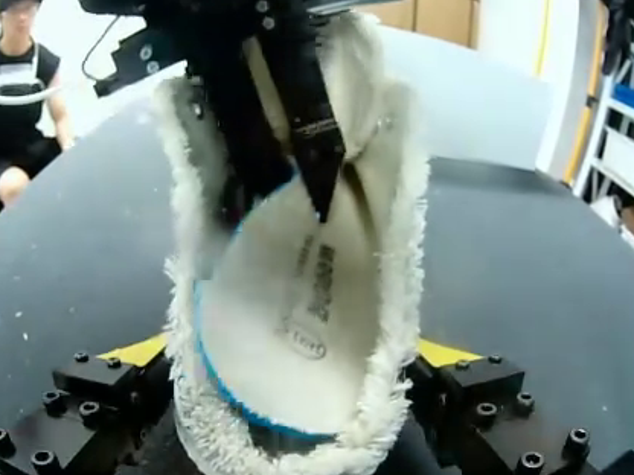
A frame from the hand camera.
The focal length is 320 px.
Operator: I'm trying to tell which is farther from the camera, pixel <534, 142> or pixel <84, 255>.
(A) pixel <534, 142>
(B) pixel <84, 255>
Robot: (A) pixel <534, 142>
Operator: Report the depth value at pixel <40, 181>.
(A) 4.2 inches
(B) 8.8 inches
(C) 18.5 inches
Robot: (B) 8.8 inches
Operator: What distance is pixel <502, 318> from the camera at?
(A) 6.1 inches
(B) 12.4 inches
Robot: (A) 6.1 inches
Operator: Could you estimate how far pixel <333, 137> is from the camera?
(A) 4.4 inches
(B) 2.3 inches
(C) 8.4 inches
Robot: (A) 4.4 inches
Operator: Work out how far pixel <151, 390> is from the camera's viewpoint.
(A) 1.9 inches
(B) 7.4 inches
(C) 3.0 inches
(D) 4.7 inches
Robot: (C) 3.0 inches
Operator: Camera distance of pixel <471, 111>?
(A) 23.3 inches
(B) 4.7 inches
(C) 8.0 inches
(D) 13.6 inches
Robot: (D) 13.6 inches
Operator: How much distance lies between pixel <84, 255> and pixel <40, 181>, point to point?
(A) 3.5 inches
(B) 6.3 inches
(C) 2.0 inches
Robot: (B) 6.3 inches
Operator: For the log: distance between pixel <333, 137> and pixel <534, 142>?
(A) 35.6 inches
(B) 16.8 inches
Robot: (B) 16.8 inches
